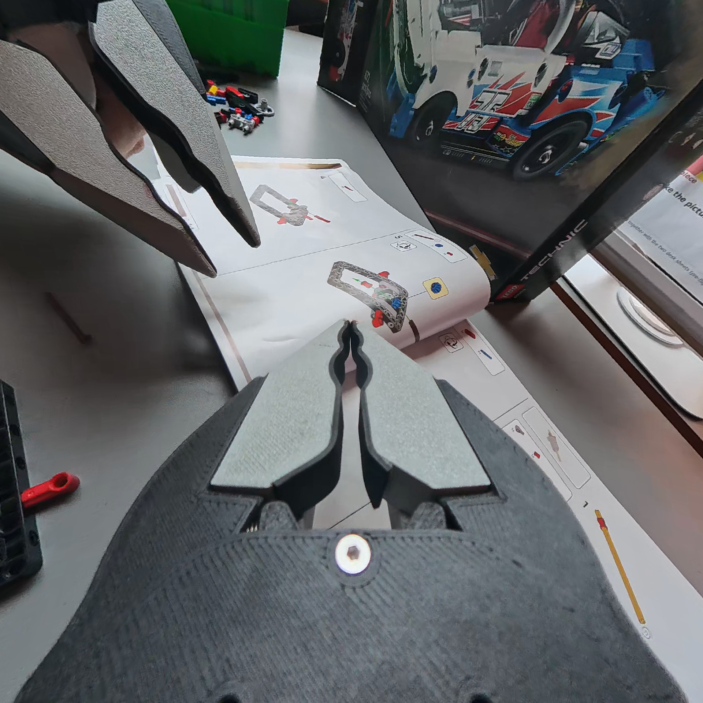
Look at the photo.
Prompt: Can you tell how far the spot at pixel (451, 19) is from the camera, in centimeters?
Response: 27 centimeters

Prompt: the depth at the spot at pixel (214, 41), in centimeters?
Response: 36 centimeters

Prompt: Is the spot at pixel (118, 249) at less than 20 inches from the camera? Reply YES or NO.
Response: YES

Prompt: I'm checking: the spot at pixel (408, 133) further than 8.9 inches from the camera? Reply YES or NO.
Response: YES

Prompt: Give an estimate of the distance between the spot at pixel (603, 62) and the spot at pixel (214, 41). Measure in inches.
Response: 17 inches

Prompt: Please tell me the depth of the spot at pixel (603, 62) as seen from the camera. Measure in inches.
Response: 7 inches

